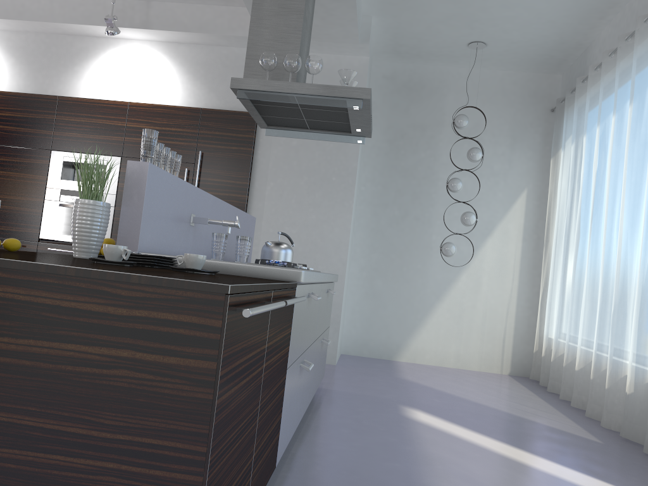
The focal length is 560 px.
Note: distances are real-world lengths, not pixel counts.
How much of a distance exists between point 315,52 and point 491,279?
3.19 meters

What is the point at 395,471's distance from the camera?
2.69m

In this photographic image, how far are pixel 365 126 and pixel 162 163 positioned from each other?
1938 mm

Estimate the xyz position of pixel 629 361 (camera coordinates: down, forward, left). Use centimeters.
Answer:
(82, 387, -210)

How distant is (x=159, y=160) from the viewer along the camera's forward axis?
2.60 meters

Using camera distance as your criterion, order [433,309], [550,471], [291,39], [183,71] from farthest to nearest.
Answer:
[433,309]
[183,71]
[291,39]
[550,471]

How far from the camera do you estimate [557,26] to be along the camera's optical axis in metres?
5.36

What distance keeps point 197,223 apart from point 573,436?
9.36 ft

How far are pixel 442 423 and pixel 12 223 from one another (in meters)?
4.93

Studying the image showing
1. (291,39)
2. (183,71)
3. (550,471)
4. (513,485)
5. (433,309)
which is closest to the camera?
(513,485)

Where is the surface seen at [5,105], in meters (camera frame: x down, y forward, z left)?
(-1.50, 6.13, 3.48)

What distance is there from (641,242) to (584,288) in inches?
37.6

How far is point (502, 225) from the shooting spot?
6.46 meters

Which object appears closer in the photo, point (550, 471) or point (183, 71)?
point (550, 471)

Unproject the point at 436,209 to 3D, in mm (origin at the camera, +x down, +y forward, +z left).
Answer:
(-387, 6545, -1317)

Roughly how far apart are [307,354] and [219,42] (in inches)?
161

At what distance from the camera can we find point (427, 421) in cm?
377

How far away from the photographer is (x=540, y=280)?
6383mm

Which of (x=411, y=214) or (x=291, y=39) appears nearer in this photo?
(x=291, y=39)

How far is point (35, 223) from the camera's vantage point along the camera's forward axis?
6005mm

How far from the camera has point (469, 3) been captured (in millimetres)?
5123

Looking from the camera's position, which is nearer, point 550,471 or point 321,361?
point 550,471

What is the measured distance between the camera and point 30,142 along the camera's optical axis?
6.07m
